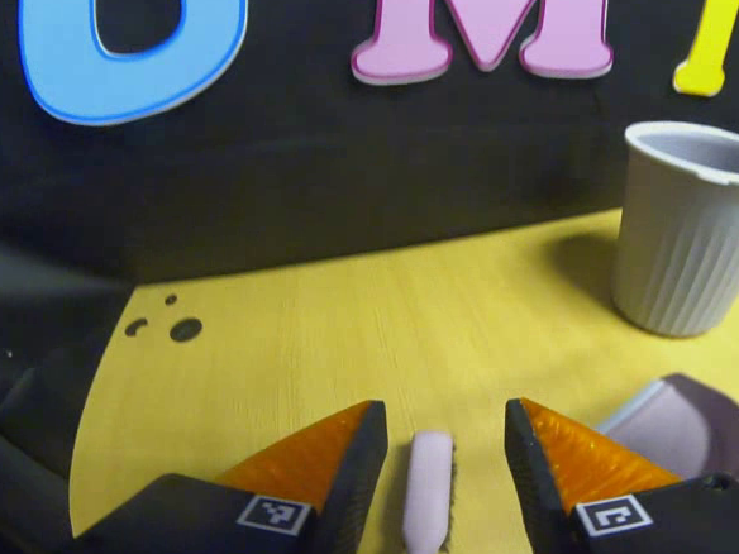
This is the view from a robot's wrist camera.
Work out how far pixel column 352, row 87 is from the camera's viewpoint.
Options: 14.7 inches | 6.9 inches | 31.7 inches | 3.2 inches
14.7 inches
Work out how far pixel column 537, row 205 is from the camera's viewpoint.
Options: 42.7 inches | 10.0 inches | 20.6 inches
20.6 inches
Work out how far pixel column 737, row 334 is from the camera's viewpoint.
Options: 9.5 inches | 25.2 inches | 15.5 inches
15.5 inches
